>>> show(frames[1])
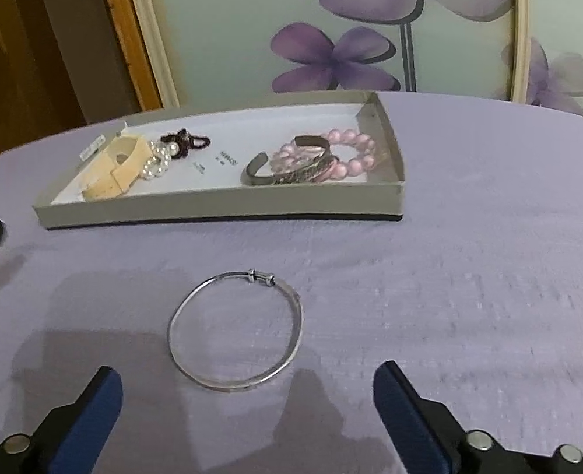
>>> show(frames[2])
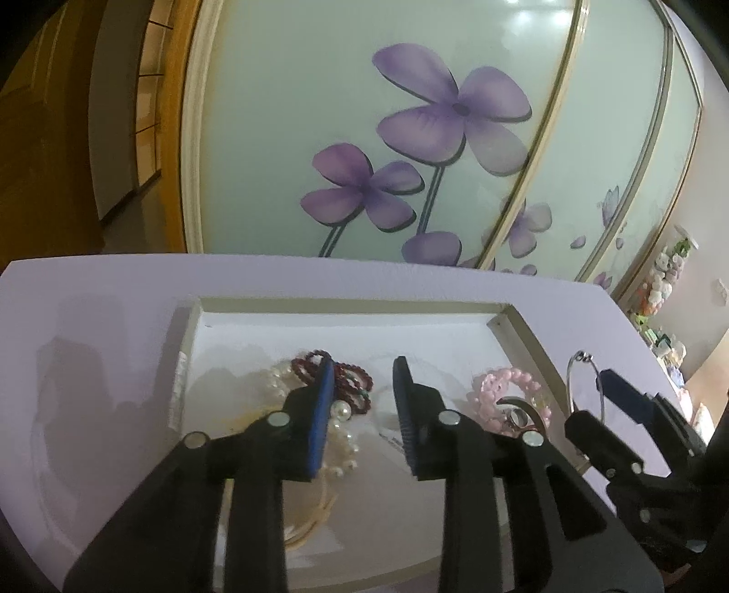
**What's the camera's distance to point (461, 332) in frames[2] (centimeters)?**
25.4

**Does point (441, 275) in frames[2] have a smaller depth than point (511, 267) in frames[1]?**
no

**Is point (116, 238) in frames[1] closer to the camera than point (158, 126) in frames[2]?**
yes

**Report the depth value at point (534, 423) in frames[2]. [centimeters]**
17.8

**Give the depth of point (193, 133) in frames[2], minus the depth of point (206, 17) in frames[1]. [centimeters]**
-26.7

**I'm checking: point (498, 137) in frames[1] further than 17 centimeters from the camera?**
yes

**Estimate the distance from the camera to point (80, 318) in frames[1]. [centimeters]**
18.4

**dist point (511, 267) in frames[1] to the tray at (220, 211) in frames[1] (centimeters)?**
18.7

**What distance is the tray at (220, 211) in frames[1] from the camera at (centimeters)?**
23.4

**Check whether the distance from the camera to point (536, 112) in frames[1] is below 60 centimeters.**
yes

